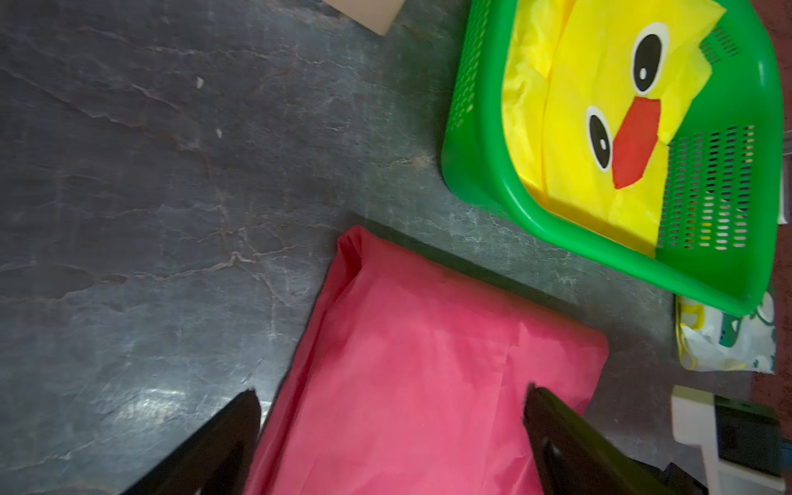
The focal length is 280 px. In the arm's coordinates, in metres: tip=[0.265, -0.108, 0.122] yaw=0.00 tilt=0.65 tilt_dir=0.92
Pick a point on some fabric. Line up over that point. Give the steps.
Fabric: at (422, 354)
Spot straight below the gripper: (327, 326)
Offset right in the picture: about 0.052 m
Offset up in the picture: about -0.013 m
Picture right, in the arm's axes = (cos(yaw), sin(yaw)) = (cos(0.00), sin(0.00)) = (1.000, 0.000)
Picture up, in the arm's axes = (-sin(yaw), cos(yaw)) = (0.000, 1.000)
Move = offset right * picture right + offset up * picture up = 0.052 * (1.000, 0.000) + (-0.013) * (0.000, 1.000) = (0.052, -0.013) m
New position = tip + move = (0.265, -0.108) + (0.052, -0.013) = (0.317, -0.121) m
Distance to move = sqrt(0.052^2 + (-0.013)^2) = 0.054 m
Already lined up (within 0.02 m)? 0.054 >= 0.02, so no
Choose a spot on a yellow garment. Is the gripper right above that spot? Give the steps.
Yellow garment: at (573, 40)
Spot straight below the gripper: (327, 326)
Offset right in the picture: about 0.184 m
Offset up in the picture: about 0.210 m
Picture right, in the arm's axes = (cos(yaw), sin(yaw)) = (cos(0.00), sin(0.00)) = (1.000, 0.000)
Picture up, in the arm's axes = (-sin(yaw), cos(yaw)) = (0.000, 1.000)
Move = offset right * picture right + offset up * picture up = 0.184 * (1.000, 0.000) + 0.210 * (0.000, 1.000) = (0.184, 0.210) m
New position = tip + move = (0.265, -0.108) + (0.184, 0.210) = (0.449, 0.102) m
Distance to move = sqrt(0.184^2 + 0.210^2) = 0.279 m
Lined up (within 0.02 m)? 0.279 >= 0.02, so no
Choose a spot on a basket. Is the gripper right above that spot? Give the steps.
Basket: at (710, 263)
Spot straight below the gripper: (327, 326)
Offset right in the picture: about 0.400 m
Offset up in the picture: about 0.037 m
Picture right, in the arm's axes = (cos(yaw), sin(yaw)) = (cos(0.00), sin(0.00)) = (1.000, 0.000)
Picture up, in the arm's axes = (-sin(yaw), cos(yaw)) = (0.000, 1.000)
Move = offset right * picture right + offset up * picture up = 0.400 * (1.000, 0.000) + 0.037 * (0.000, 1.000) = (0.400, 0.037) m
New position = tip + move = (0.265, -0.108) + (0.400, 0.037) = (0.665, -0.071) m
Distance to move = sqrt(0.400^2 + 0.037^2) = 0.402 m
Lined up (within 0.02 m)? 0.402 >= 0.02, so no
